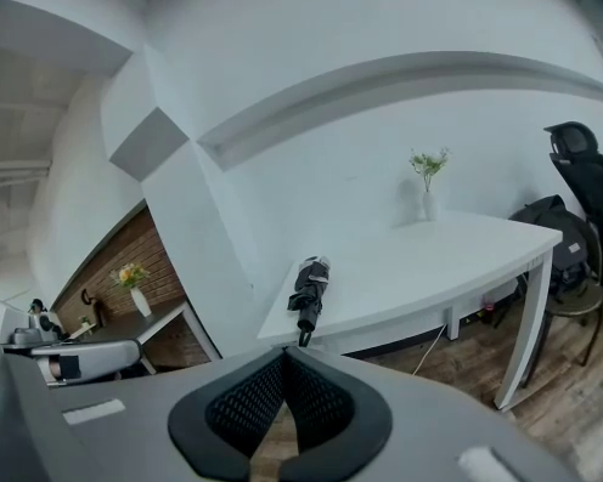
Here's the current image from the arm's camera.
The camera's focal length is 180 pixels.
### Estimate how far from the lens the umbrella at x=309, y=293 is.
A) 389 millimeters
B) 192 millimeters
A) 389 millimeters

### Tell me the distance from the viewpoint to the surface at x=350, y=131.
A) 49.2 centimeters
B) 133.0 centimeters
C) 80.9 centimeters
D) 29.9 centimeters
C) 80.9 centimeters

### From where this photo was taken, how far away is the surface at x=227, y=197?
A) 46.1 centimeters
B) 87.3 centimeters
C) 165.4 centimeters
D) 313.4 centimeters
B) 87.3 centimeters

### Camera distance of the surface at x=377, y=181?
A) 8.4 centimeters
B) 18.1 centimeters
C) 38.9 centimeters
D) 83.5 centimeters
D) 83.5 centimeters

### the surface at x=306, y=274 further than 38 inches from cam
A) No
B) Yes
A) No

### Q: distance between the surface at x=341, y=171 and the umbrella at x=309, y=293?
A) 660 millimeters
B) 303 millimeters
A) 660 millimeters

